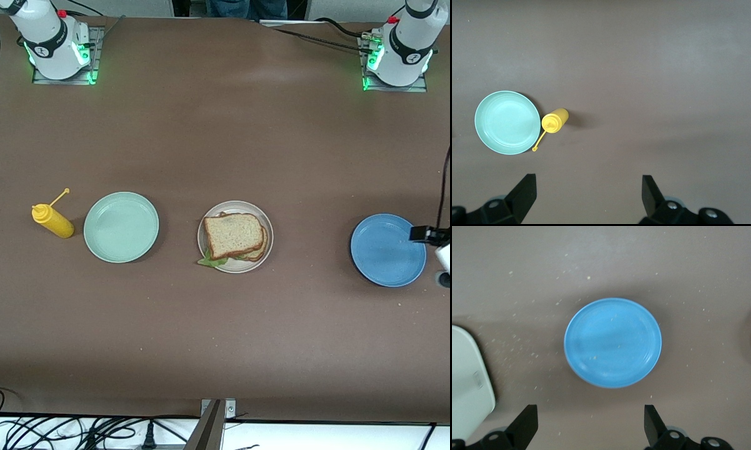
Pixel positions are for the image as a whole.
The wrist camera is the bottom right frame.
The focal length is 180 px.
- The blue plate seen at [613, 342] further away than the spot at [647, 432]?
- yes
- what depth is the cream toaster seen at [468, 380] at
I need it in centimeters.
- Around 35.0 centimeters.
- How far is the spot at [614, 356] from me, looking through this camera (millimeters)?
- 399 millimeters or so.
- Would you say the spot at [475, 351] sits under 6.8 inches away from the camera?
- no
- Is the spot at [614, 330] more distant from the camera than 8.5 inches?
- yes
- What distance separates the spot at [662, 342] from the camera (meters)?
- Looks like 0.396 meters.
